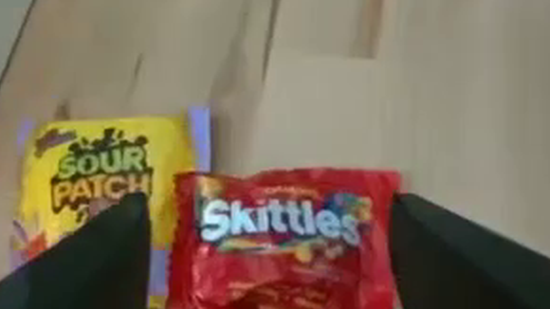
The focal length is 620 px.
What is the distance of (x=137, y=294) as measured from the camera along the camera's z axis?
9.4cm

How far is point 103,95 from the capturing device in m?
0.259

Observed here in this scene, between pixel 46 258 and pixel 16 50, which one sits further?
pixel 16 50

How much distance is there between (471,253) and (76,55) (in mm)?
223

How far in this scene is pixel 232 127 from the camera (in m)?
0.247

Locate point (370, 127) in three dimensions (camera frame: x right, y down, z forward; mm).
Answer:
(36, -11, 241)

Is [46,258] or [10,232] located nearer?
[46,258]

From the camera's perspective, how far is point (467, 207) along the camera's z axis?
22.6 cm

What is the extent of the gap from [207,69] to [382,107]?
2.89 inches

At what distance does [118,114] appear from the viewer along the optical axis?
25.4cm

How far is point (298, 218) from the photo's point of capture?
0.216 metres

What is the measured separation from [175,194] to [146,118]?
3.7cm

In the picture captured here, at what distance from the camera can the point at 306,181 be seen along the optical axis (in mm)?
227

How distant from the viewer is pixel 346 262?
0.214m

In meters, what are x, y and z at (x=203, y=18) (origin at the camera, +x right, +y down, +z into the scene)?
(-0.032, -0.061, 0.267)

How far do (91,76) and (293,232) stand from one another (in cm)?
11.7

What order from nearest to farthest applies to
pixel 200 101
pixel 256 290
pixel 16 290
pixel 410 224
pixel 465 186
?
1. pixel 16 290
2. pixel 410 224
3. pixel 256 290
4. pixel 465 186
5. pixel 200 101
